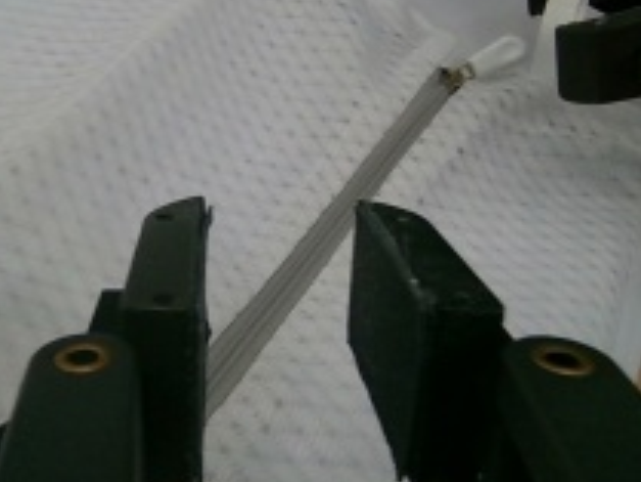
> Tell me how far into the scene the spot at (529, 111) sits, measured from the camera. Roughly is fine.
9 inches
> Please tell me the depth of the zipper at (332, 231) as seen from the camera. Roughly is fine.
7 inches
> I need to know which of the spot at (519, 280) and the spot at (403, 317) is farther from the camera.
the spot at (519, 280)
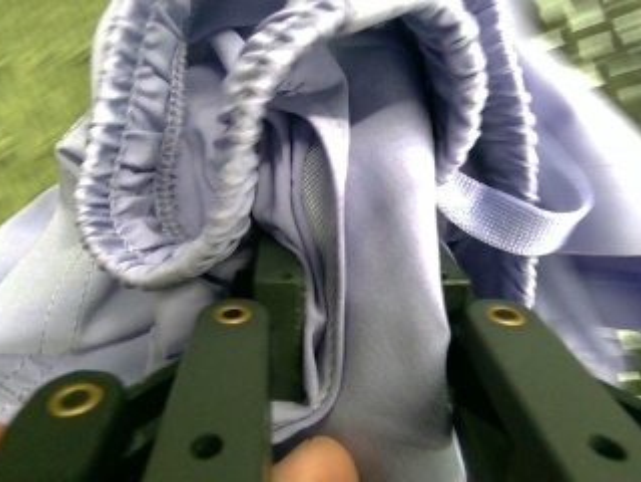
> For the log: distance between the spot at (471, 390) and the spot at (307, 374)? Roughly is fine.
1 inch
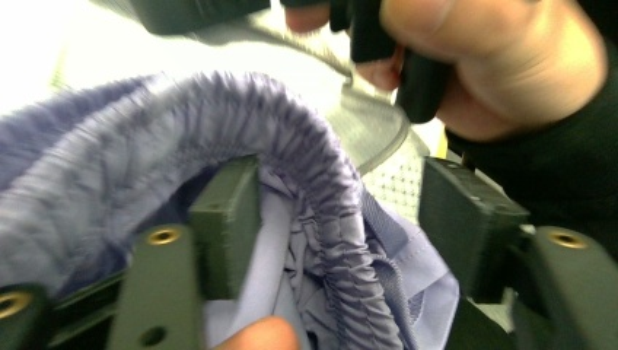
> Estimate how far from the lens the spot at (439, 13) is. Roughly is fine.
3 inches
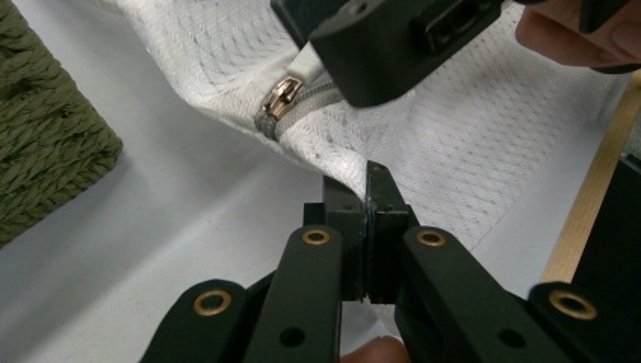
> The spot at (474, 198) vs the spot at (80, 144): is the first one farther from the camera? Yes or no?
yes
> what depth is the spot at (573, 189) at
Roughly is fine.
6 inches
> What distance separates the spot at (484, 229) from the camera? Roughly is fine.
5 inches
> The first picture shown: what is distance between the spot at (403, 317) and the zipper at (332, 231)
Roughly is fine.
4 inches
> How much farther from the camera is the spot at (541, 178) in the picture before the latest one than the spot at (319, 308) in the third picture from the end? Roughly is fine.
3 inches
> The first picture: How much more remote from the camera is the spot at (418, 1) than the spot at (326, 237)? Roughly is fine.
4 inches
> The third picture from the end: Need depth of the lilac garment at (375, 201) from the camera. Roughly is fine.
3 inches
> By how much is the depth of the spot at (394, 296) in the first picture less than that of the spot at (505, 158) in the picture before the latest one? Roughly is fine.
3 inches
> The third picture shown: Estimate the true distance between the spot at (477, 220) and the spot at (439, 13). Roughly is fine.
2 inches
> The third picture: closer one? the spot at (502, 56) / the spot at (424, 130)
the spot at (502, 56)
